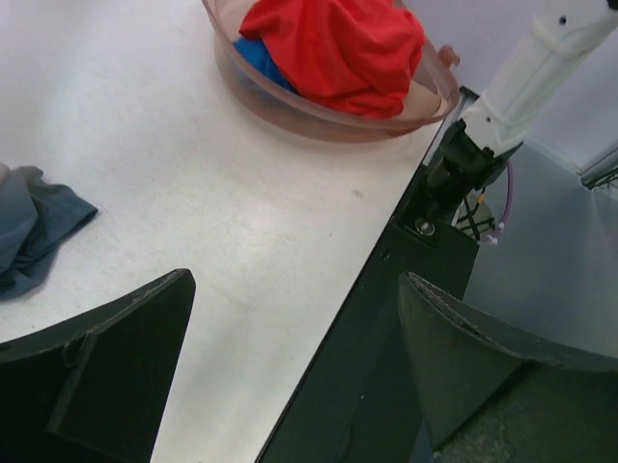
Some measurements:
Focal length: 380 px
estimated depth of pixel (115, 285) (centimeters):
39
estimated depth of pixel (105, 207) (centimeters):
43
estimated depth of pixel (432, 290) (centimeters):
12
